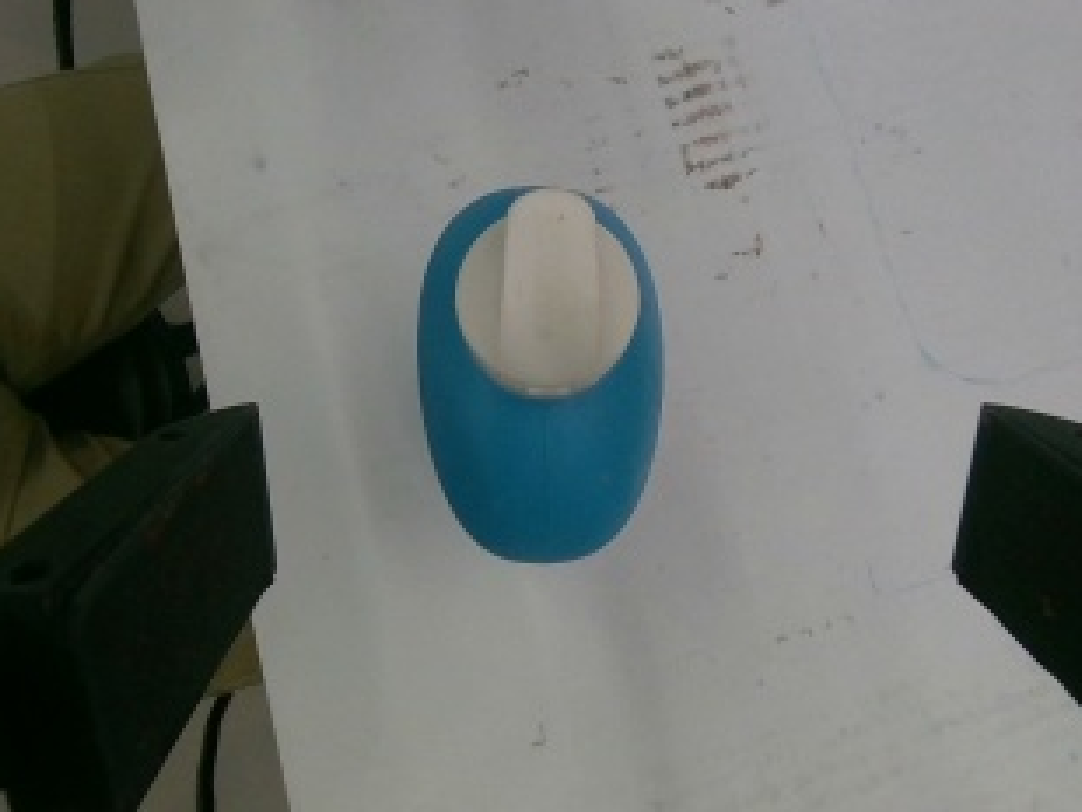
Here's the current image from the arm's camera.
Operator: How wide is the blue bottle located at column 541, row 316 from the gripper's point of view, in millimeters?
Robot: 49 mm
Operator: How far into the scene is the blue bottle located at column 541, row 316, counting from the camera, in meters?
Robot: 0.129 m
